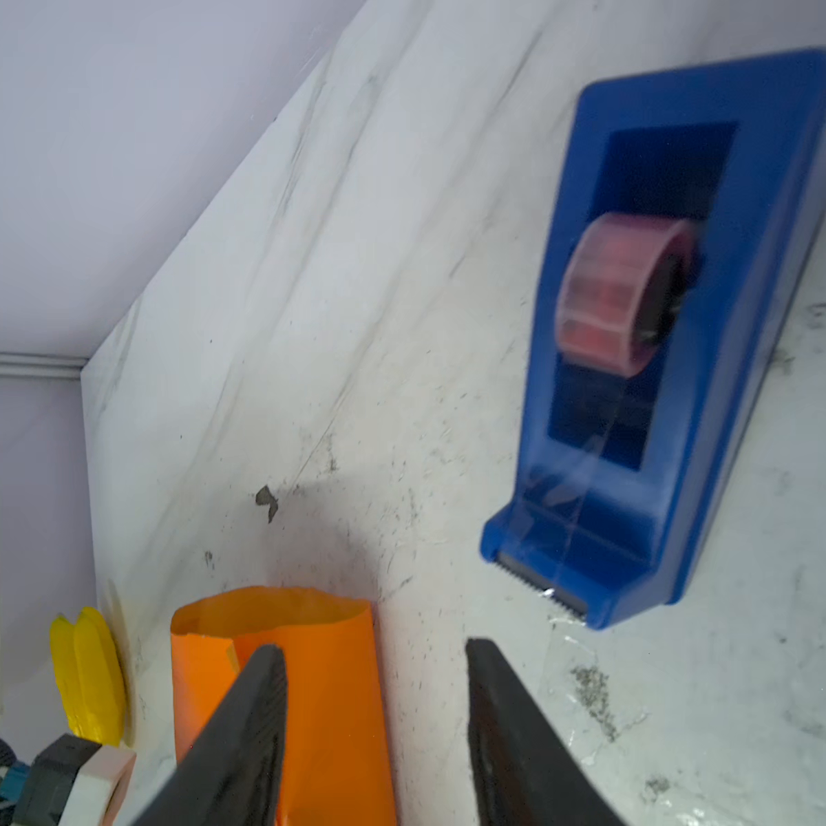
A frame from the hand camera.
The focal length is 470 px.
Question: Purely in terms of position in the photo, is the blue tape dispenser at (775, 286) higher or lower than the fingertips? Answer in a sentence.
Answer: The blue tape dispenser at (775, 286) is higher in the photo.

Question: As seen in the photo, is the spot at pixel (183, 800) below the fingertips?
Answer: Yes.

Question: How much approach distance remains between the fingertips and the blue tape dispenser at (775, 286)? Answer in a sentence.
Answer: In the pointing direction, the distance still to close between the jaws and the blue tape dispenser at (775, 286) is 0.06m.

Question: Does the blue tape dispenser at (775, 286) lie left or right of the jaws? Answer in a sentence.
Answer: Compared with the jaws, the blue tape dispenser at (775, 286) is off to the right.

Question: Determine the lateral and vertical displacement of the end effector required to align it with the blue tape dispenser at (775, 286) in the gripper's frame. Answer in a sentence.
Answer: It's 0.11m to the right and 0.06m up in the gripper's frame.

